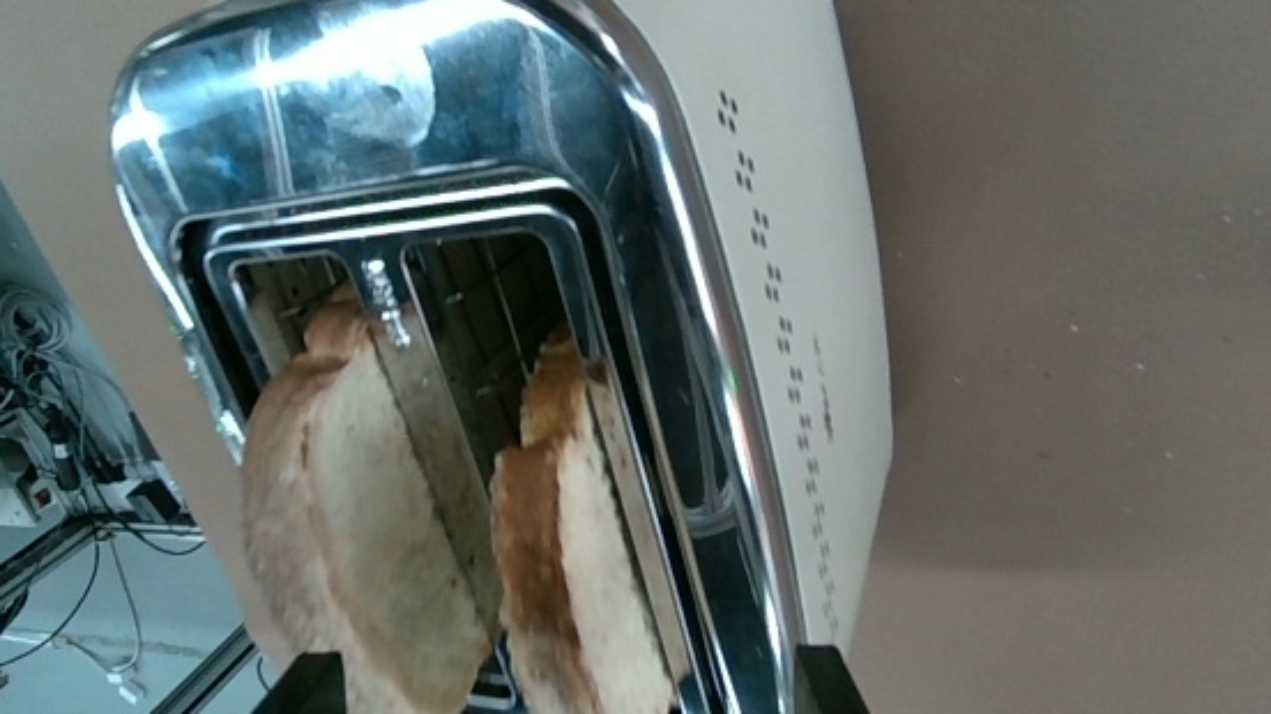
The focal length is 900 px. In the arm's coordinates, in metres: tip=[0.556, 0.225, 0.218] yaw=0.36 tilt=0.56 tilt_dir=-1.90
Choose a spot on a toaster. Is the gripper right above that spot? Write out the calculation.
Toaster: pixel (516, 130)
Where the gripper would land: (608, 614)
Error right in the picture ≈ -0.028 m
Error up in the picture ≈ 0.088 m
Picture right, in the arm's axes = (cos(yaw), sin(yaw)) = (cos(0.36), sin(0.36)) = (0.936, 0.352)
Picture up, in the arm's axes = (-sin(yaw), cos(yaw)) = (-0.352, 0.936)
Move = error right × picture right + error up × picture up = -0.028 × (0.936, 0.352) + 0.088 × (-0.352, 0.936) = (-0.057, 0.073) m
Goal = tip + move = (0.556, 0.225) + (-0.057, 0.073) = (0.499, 0.298) m
Length of the move = √((-0.057)² + 0.073²) = 0.093 m
Lined up (within 0.02 m)? 0.093 ≥ 0.02, so no
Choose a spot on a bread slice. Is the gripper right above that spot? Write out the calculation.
Bread slice: pixel (358, 572)
Where the gripper would land: (608, 614)
Error right in the picture ≈ -0.057 m
Error up in the picture ≈ -0.003 m
Picture right, in the arm's axes = (cos(yaw), sin(yaw)) = (cos(0.36), sin(0.36)) = (0.936, 0.352)
Picture up, in the arm's axes = (-sin(yaw), cos(yaw)) = (-0.352, 0.936)
Move = error right × picture right + error up × picture up = -0.057 × (0.936, 0.352) + (-0.003) × (-0.352, 0.936) = (-0.052, -0.023) m
Goal = tip + move = (0.556, 0.225) + (-0.052, -0.023) = (0.504, 0.202) m
Length of the move = √((-0.052)² + (-0.023)²) = 0.057 m
Lined up (within 0.02 m)? 0.057 ≥ 0.02, so no
